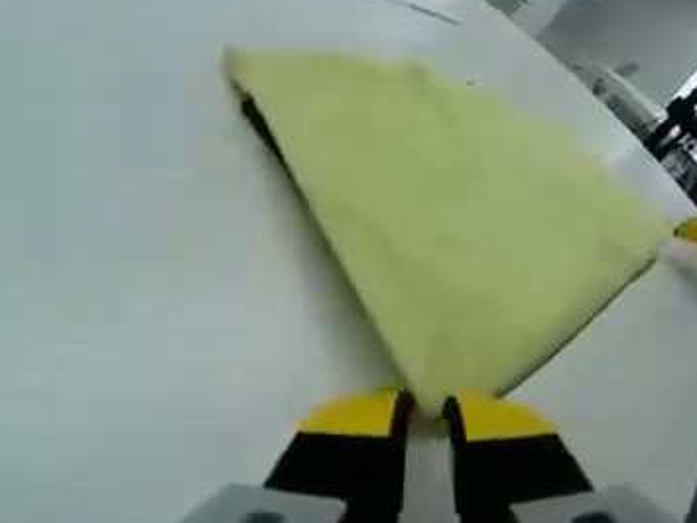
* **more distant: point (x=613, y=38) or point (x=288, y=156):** Point (x=613, y=38)
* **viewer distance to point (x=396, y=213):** 184 millimetres
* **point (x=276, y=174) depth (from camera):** 176 millimetres
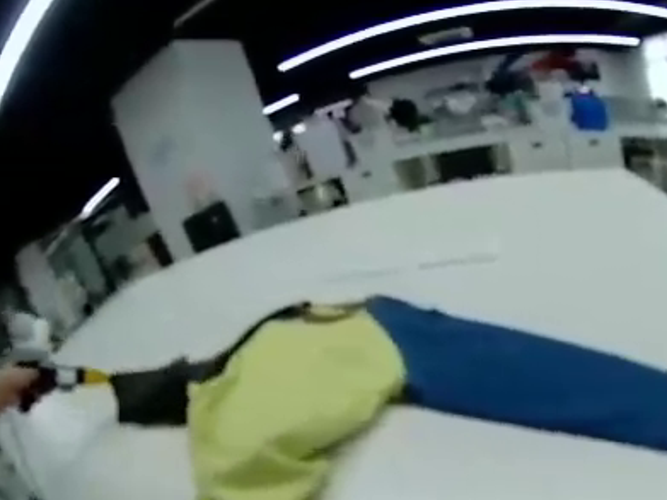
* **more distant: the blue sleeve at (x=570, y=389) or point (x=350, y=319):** Point (x=350, y=319)
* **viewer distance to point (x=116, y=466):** 364 millimetres
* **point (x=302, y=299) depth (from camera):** 630 millimetres
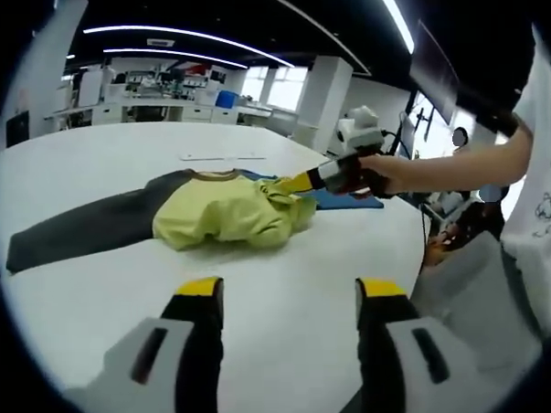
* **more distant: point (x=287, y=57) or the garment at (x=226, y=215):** Point (x=287, y=57)
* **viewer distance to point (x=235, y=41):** 3665 millimetres
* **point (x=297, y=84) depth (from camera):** 5098 millimetres
